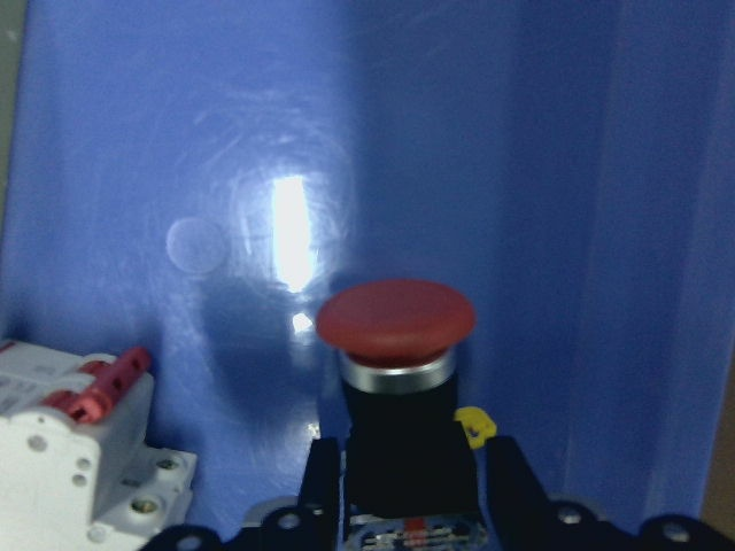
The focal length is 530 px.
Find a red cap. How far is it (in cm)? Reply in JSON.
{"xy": [388, 321], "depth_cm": 13.1}
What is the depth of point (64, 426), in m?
0.12
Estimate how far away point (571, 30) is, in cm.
13.1
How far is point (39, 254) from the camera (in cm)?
14.3
